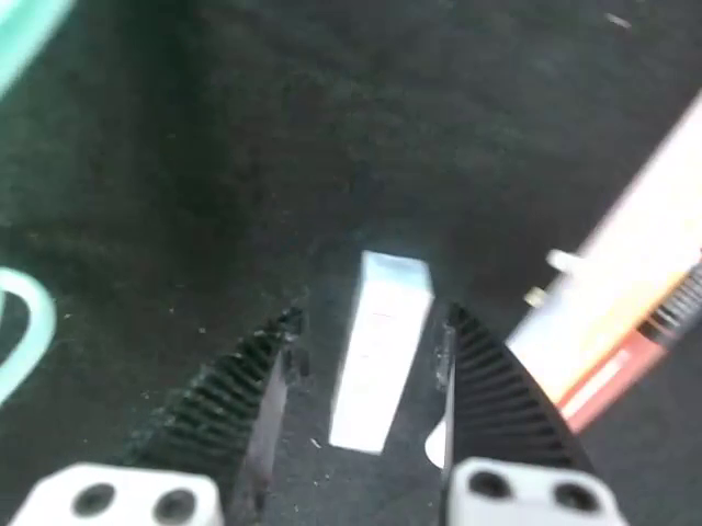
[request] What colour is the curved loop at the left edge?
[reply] It is a pale mint green.
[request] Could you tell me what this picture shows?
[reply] A gripper with two dark ribbed fingers is positioned around a white rectangular block on a dark surface, with an orange and black item off to the right and pale green objects at the left.
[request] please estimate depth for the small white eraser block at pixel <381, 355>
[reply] Depth: 13.6 centimetres.
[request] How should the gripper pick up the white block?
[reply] Close the two fingers gently on its long sides, then lift it straight up.
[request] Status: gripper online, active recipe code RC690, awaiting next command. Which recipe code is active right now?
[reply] The active recipe code is RC690.
